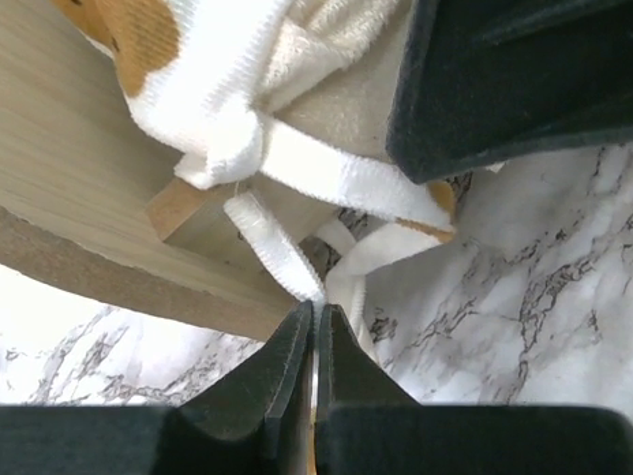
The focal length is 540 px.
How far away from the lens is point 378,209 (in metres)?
0.116

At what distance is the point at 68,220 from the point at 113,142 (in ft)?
0.157

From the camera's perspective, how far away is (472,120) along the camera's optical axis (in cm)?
9.2

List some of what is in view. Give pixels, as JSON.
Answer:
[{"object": "white tie", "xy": [270, 236]}]

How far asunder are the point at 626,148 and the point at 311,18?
0.524ft

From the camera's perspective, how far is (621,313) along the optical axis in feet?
0.627

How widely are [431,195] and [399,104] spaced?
0.111ft

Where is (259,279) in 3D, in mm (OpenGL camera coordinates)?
(-18, -13, -171)

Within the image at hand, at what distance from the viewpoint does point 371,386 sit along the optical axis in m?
0.087

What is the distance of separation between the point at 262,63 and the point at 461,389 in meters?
0.157

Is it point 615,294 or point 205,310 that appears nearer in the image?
point 205,310

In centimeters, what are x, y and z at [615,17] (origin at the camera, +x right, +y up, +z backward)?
(4.1, 3.0, -7.0)

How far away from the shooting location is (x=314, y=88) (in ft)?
0.383

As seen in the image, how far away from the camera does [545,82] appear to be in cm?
8.2

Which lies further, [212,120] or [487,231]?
[487,231]

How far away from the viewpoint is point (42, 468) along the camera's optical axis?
3.1 centimetres

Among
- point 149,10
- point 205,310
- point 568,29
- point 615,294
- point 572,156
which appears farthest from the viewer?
point 572,156

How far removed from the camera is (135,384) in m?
0.295
